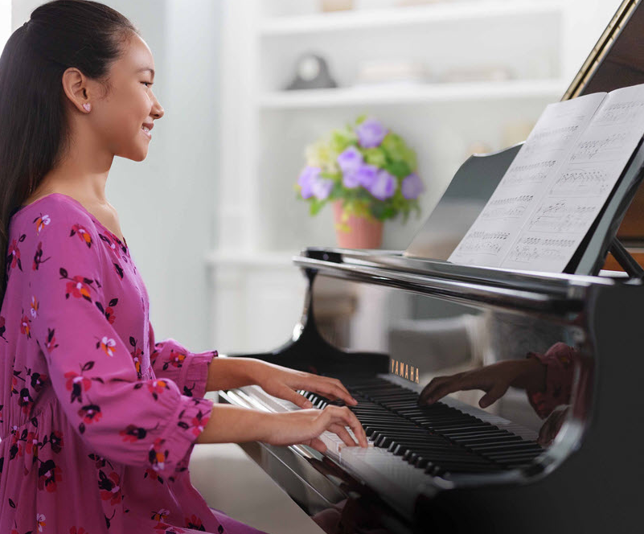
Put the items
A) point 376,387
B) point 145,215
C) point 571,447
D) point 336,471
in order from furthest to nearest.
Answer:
1. point 145,215
2. point 376,387
3. point 336,471
4. point 571,447

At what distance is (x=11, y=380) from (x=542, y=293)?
79 cm

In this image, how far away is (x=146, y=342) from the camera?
138cm

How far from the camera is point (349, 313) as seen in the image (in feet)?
5.80

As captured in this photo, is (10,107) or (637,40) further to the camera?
(637,40)

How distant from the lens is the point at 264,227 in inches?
181

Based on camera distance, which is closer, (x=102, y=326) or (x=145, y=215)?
(x=102, y=326)

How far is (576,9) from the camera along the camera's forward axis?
12.4 ft

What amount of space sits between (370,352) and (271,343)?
8.84 feet

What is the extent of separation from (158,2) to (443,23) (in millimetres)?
1485

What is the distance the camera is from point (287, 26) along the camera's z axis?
441 cm

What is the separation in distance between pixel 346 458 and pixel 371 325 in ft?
1.69

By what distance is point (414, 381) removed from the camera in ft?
4.99

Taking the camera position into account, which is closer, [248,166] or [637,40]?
[637,40]

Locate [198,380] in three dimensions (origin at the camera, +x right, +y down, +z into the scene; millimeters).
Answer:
(-241, 223, 1566)

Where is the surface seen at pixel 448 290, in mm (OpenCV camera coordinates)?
(208, 39, 1328)

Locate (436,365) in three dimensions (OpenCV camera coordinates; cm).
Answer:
(21, 18, 145)

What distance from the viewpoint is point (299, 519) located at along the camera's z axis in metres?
3.16

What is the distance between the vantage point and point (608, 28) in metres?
1.82

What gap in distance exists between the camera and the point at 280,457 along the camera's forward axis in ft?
4.81

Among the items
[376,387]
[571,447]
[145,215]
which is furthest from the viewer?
[145,215]

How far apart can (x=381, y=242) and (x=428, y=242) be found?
229cm

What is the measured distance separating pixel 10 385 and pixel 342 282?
31.2 inches
